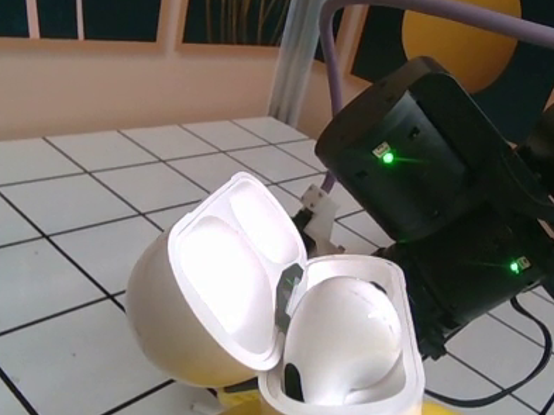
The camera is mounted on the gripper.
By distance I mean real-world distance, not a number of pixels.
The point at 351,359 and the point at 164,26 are 750 millimeters apart.
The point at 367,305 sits 67 millimeters from the camera.
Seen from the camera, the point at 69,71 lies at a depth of 685 millimeters.
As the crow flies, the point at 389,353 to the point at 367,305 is 7 millimeters.
